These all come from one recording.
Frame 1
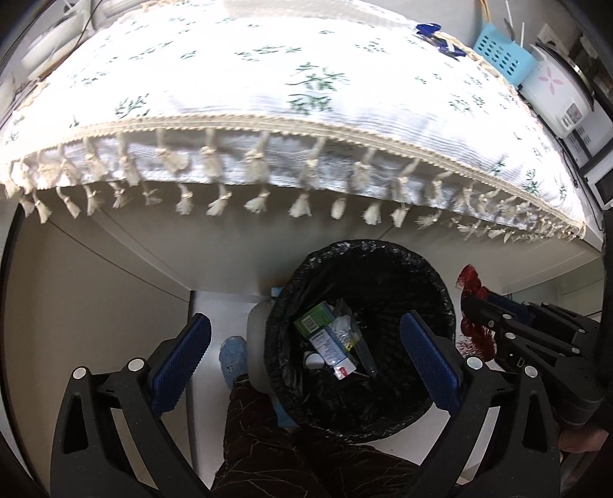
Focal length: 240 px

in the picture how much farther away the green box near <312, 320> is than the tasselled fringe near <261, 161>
34.7 cm
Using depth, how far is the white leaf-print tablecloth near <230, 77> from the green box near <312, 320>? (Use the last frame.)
44.7 cm
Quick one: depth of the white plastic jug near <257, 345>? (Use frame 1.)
61.5 cm
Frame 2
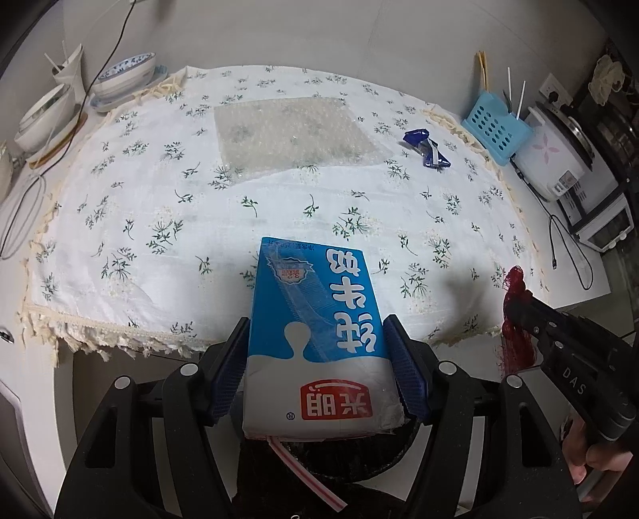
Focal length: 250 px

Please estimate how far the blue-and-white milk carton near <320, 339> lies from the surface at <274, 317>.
2.3 cm
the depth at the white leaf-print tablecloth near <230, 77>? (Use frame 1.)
9.9 cm
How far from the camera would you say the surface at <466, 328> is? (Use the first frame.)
15.3 cm
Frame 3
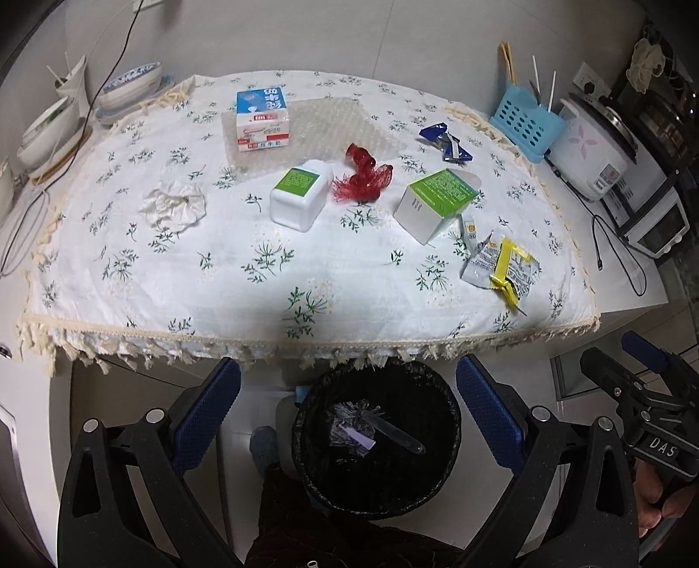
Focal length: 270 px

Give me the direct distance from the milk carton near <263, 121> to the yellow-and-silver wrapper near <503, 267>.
31.4 cm
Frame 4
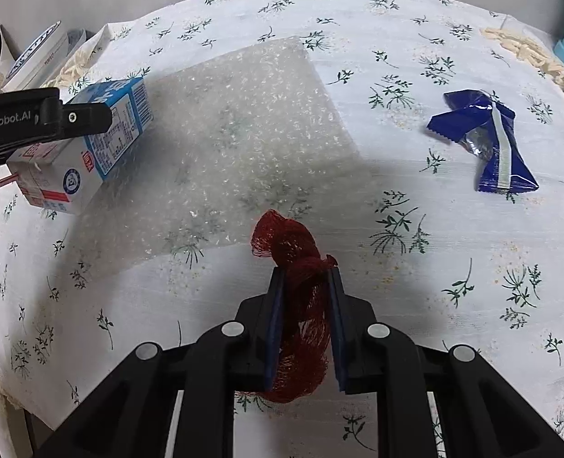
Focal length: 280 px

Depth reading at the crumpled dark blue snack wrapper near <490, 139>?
14.2 cm
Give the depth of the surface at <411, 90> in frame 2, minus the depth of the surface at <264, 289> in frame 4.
31.5 cm
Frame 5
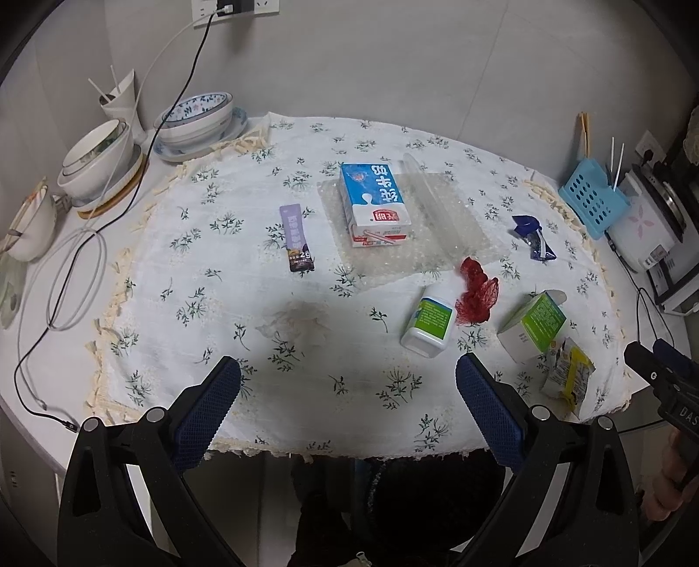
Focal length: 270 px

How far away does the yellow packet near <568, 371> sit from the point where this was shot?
24.9 cm
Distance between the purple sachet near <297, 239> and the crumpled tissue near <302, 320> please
10.2 cm
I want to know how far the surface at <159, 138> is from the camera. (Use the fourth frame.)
21.0 cm
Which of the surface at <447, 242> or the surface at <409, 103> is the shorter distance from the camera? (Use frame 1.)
the surface at <409, 103>
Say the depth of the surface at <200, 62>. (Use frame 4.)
23.8 cm
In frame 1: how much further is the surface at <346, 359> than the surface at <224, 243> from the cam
8.6 cm
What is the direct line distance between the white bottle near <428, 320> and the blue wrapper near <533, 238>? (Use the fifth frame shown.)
27.7 cm
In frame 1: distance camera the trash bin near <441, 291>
30.9 cm
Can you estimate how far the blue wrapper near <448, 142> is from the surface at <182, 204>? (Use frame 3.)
37.2 cm
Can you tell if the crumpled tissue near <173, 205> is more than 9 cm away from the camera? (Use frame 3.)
yes
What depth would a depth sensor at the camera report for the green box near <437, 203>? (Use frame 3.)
23.4 cm
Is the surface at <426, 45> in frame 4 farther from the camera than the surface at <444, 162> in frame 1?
yes
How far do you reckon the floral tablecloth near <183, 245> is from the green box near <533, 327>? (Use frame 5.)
43.2 cm
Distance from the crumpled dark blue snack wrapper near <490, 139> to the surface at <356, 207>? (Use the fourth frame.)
10.6 cm
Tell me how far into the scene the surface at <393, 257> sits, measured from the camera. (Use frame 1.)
32.2 cm
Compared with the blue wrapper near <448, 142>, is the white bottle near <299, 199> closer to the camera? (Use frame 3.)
yes
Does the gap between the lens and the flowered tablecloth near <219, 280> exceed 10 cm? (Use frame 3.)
yes
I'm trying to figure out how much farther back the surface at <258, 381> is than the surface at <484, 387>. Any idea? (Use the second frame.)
2.1 cm
